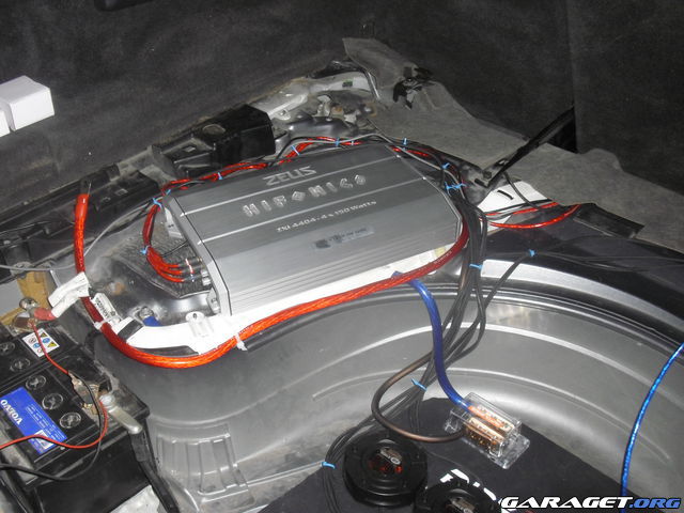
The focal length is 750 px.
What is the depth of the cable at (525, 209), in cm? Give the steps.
Opposite edges: (486, 215), (557, 203)
Actual size ≈ 11.2 cm
Size in pixels = √((557 - 486)² + (215 - 203)²) = 72 px
Depth = focal length · actual size / size in pixels = 750 · 11.2 / 72 = 116.7 cm
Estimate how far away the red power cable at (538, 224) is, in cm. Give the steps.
Opposite edges: (489, 223), (575, 212)
Actual size ≈ 13.1 cm
Size in pixels = √((575 - 489)² + (223 - 212)²) = 87 px
Depth = focal length · actual size / size in pixels = 750 · 13.1 / 87 = 112.9 cm
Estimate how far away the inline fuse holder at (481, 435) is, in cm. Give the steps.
Opposite edges: (452, 407), (523, 454)
Actual size ≈ 11.1 cm
Size in pixels = √((523 - 452)² + (454 - 407)²) = 85 px
Depth = focal length · actual size / size in pixels = 750 · 11.1 / 85 = 97.9 cm
